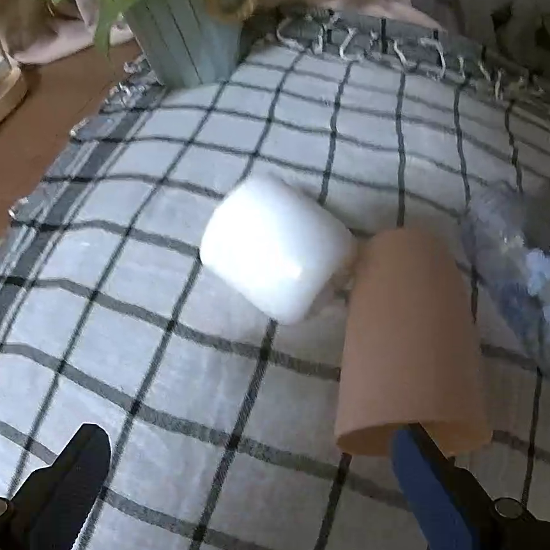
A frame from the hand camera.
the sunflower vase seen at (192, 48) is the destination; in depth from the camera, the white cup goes farther
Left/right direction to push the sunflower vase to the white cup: right.
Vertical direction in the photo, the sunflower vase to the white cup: down.
